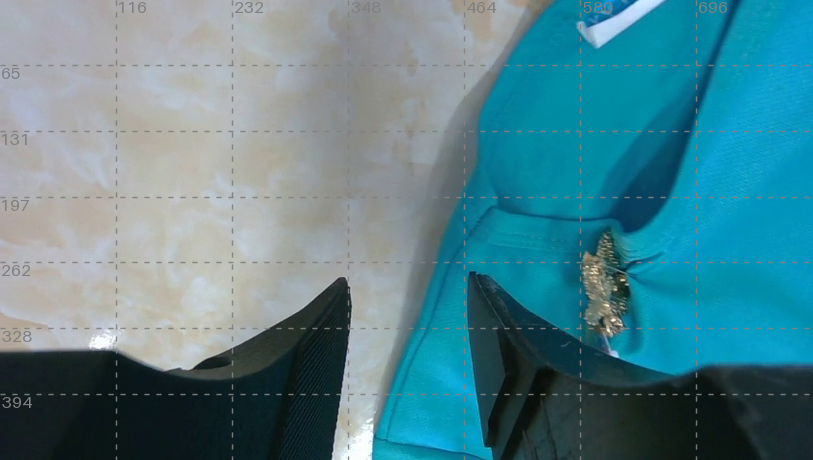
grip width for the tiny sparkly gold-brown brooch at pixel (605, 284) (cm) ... 1.8
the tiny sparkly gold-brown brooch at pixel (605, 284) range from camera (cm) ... 17.3
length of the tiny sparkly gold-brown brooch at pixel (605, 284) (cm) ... 4.4
